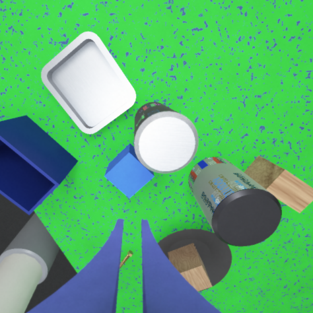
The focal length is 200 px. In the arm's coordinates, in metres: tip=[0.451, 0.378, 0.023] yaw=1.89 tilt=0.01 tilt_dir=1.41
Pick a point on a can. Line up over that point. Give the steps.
Can: at (163, 138)
Where the gripper would land: (133, 165)
Offset right in the picture ≈ 0.023 m
Offset up in the picture ≈ 0.058 m
Picture right, in the arm's axes = (cos(yaw), sin(yaw)) = (cos(1.89), sin(1.89)) = (-0.314, 0.949)
Picture up, in the arm's axes = (-sin(yaw), cos(yaw)) = (-0.949, -0.314)
Move = offset right · picture right + offset up · picture up = 0.023 · (-0.314, 0.949) + 0.058 · (-0.949, -0.314) = (-0.062, 0.004) m
New position = tip + move = (0.451, 0.378) + (-0.062, 0.004) = (0.389, 0.382) m
Length of the move = √((-0.062)² + 0.004²) = 0.062 m
Lined up to begin with (within 0.02 m)? 0.062 ≥ 0.02, so no
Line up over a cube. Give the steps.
Cube: at (128, 171)
Where the gripper would land: (133, 165)
Offset right in the picture ≈ -0.006 m
Offset up in the picture ≈ -0.010 m
Picture right, in the arm's axes = (cos(yaw), sin(yaw)) = (cos(1.89), sin(1.89)) = (-0.314, 0.949)
Picture up, in the arm's axes = (-sin(yaw), cos(yaw)) = (-0.949, -0.314)
Move = offset right · picture right + offset up · picture up = -0.006 · (-0.314, 0.949) + (-0.010) · (-0.949, -0.314) = (0.011, -0.003) m
New position = tip + move = (0.451, 0.378) + (0.011, -0.003) = (0.462, 0.375) m
Length of the move = √(0.011² + (-0.003)²) = 0.011 m
Lined up to begin with (within 0.02 m)? 0.011 < 0.02, so yes
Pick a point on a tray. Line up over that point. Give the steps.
Tray: at (88, 83)
Where the gripper would land: (133, 165)
Offset right in the picture ≈ -0.064 m
Offset up in the picture ≈ 0.099 m
Picture right, in the arm's axes = (cos(yaw), sin(yaw)) = (cos(1.89), sin(1.89)) = (-0.314, 0.949)
Picture up, in the arm's axes = (-sin(yaw), cos(yaw)) = (-0.949, -0.314)
Move = offset right · picture right + offset up · picture up = -0.064 · (-0.314, 0.949) + 0.099 · (-0.949, -0.314) = (-0.074, -0.092) m
New position = tip + move = (0.451, 0.378) + (-0.074, -0.092) = (0.377, 0.286) m
Length of the move = √((-0.074)² + (-0.092)²) = 0.118 m
Lined up to begin with (within 0.02 m)? 0.118 ≥ 0.02, so no
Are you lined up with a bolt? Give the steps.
Bolt: at (126, 258)
Where the gripper would land: (133, 165)
Offset right in the picture ≈ -0.006 m
Offset up in the picture ≈ -0.198 m
Picture right, in the arm's axes = (cos(yaw), sin(yaw)) = (cos(1.89), sin(1.89)) = (-0.314, 0.949)
Picture up, in the arm's axes = (-sin(yaw), cos(yaw)) = (-0.949, -0.314)
Move = offset right · picture right + offset up · picture up = -0.006 · (-0.314, 0.949) + (-0.198) · (-0.949, -0.314) = (0.190, 0.056) m
New position = tip + move = (0.451, 0.378) + (0.190, 0.056) = (0.641, 0.434) m
Length of the move = √(0.190² + 0.056²) = 0.198 m
Lined up (within 0.02 m)? 0.198 ≥ 0.02, so no
